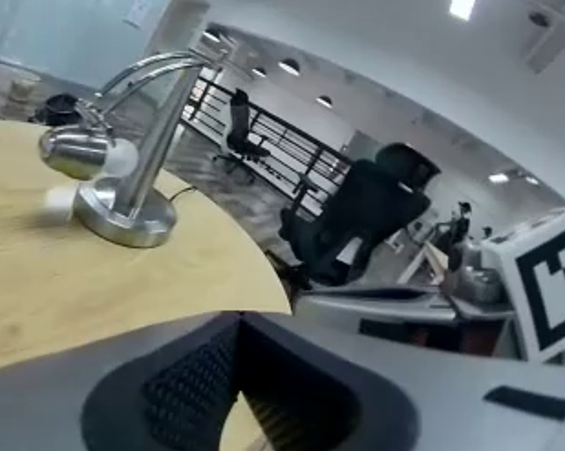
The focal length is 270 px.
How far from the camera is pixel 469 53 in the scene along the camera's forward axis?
2.985 m

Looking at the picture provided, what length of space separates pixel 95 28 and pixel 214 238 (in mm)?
4651

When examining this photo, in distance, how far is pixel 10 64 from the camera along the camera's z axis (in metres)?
2.204

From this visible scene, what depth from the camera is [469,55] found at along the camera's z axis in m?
2.994

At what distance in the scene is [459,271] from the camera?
0.629ft

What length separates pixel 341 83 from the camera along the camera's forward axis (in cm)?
514.6

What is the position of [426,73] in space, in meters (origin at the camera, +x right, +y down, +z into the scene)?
(2.048, -1.970, 3.254)

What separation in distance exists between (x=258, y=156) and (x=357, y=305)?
12.452 feet

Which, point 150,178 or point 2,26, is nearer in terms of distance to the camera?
point 150,178

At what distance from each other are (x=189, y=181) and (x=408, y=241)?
16.739 ft

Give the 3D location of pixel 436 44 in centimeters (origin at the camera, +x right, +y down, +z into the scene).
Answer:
(222.2, -236.6, 311.0)

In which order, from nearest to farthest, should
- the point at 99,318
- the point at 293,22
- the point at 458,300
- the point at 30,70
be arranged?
the point at 458,300 < the point at 99,318 < the point at 30,70 < the point at 293,22

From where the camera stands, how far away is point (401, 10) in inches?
123.77

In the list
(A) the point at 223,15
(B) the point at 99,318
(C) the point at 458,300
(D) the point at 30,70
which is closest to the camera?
(C) the point at 458,300

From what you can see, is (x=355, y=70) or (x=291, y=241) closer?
(x=291, y=241)

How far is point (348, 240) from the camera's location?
1491mm

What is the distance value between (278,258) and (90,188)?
5.712 ft

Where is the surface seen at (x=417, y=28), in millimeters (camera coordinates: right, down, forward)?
(2024, -2658, 3137)

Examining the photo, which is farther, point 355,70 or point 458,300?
point 355,70

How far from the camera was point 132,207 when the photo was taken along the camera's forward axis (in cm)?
33.1

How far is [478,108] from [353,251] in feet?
10.383

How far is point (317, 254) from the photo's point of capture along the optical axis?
1.530 m

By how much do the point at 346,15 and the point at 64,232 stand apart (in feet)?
15.295
